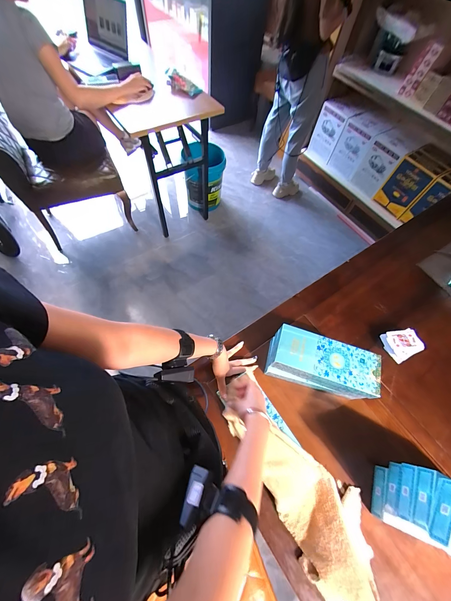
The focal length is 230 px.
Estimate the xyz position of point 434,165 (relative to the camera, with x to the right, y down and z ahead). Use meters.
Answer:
(1.212, -0.784, 1.325)

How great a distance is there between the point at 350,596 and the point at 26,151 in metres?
2.20

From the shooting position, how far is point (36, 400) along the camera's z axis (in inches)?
6.70

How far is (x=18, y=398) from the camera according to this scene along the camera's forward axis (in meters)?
0.16

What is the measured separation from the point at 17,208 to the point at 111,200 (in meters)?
0.71

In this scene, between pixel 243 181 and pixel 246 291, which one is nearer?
pixel 246 291

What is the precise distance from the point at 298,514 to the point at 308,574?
8.7 cm

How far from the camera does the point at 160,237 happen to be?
5.499 ft

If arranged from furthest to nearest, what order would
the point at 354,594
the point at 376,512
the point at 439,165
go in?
the point at 439,165
the point at 376,512
the point at 354,594

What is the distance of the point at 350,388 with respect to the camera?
0.50 m

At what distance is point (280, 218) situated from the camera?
5.921 ft

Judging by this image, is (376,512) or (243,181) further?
(243,181)

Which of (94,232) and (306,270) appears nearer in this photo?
(306,270)

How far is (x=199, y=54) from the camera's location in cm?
200.1

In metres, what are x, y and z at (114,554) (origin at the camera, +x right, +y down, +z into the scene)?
(-0.080, 0.184, 0.169)

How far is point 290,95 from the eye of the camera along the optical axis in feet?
4.18

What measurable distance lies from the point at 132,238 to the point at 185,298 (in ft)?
2.08

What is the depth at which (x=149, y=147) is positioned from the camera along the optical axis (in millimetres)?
1184

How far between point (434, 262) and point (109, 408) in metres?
1.06

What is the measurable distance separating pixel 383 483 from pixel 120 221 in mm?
2256

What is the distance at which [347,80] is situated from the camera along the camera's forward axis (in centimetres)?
135.1

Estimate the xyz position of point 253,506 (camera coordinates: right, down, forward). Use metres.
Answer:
(0.037, 0.270, 0.300)

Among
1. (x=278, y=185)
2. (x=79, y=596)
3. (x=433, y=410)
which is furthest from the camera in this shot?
(x=278, y=185)
